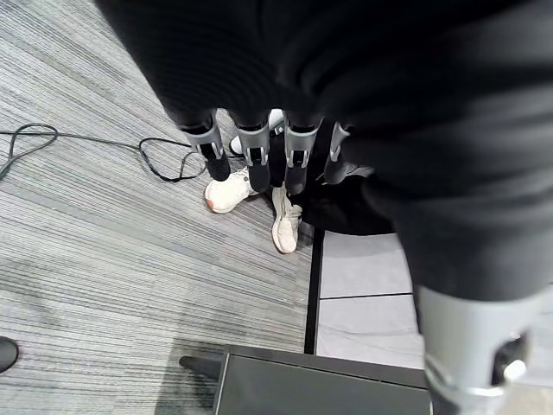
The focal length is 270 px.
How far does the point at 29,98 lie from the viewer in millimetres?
514

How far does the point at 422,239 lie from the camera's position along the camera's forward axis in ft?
0.204

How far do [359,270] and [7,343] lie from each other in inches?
30.72

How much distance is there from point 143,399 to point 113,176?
1.516 feet

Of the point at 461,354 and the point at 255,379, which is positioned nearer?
the point at 461,354

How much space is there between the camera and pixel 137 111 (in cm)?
65.2

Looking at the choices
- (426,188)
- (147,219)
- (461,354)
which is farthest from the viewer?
(147,219)

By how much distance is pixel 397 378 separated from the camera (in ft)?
0.882

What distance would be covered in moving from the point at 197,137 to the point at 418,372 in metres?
0.289

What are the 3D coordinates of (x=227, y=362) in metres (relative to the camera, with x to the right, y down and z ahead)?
(-0.091, 0.228, 0.446)

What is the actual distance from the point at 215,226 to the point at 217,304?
20.4cm

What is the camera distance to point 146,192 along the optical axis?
0.620m

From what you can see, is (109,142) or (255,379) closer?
(255,379)

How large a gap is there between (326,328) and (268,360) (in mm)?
460

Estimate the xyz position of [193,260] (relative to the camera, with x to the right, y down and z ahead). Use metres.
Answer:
(-0.219, 0.088, 0.663)

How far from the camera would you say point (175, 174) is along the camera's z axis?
679 mm

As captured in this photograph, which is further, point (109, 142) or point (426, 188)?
point (109, 142)

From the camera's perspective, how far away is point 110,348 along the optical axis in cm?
51.1

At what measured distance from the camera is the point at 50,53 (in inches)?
21.81

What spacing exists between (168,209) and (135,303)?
0.220 meters

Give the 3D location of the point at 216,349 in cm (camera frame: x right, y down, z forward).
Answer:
(-16.0, 30.3, 65.1)

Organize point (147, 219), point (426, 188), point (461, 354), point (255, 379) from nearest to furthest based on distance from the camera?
1. point (426, 188)
2. point (461, 354)
3. point (255, 379)
4. point (147, 219)

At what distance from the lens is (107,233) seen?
1.805 feet
